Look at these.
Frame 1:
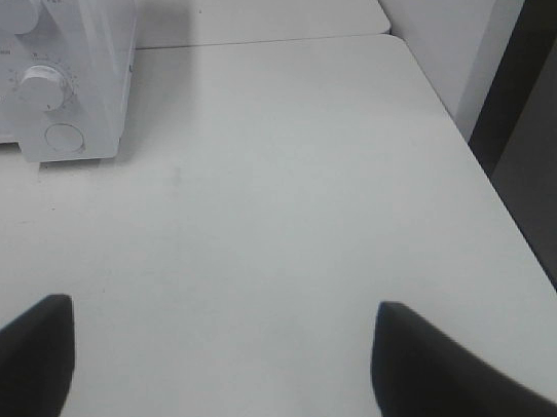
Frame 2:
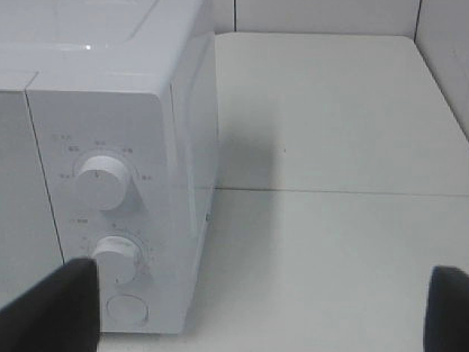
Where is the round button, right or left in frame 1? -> left
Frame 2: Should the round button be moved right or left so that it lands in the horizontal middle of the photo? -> right
